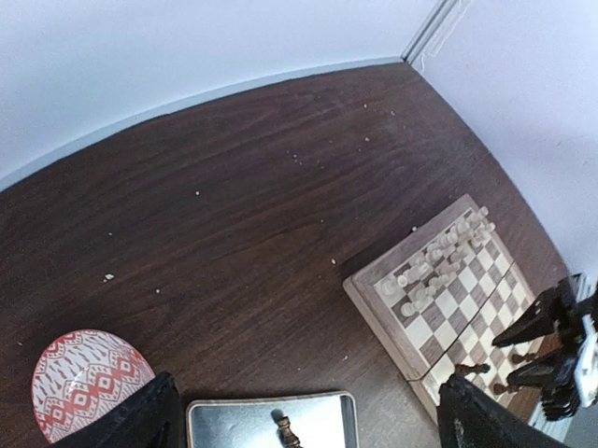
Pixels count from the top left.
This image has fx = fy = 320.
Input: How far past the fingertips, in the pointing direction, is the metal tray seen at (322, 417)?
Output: 12.0 centimeters along the approach axis.
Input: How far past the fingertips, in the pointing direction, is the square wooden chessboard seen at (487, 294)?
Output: 26.7 centimeters along the approach axis.
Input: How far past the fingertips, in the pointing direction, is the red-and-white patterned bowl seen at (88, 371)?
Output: 8.4 centimeters along the approach axis.
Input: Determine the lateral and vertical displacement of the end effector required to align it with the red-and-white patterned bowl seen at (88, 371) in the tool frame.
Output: The sideways and vertical offset from the gripper's axis to the red-and-white patterned bowl seen at (88, 371) is 20.2 centimeters to the left and 11.9 centimeters down.
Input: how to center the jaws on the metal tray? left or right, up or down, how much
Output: 1.3 centimeters to the right and 20.4 centimeters down, then it's aligned.
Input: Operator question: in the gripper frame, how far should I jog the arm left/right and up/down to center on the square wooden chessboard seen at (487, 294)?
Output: The sideways and vertical offset from the gripper's axis to the square wooden chessboard seen at (487, 294) is 25.6 centimeters to the right and 15.9 centimeters down.
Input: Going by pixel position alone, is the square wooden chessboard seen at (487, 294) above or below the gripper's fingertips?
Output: The square wooden chessboard seen at (487, 294) appears above the gripper's fingertips in the photo.
